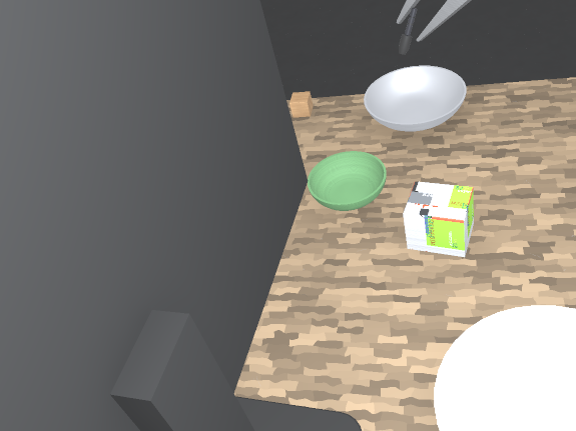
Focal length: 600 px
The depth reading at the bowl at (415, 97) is 91.3 cm.
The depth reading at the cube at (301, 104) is 93.1 cm.
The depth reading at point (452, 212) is 65.6 cm.
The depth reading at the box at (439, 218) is 65.6 cm.
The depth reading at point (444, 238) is 67.6 cm.
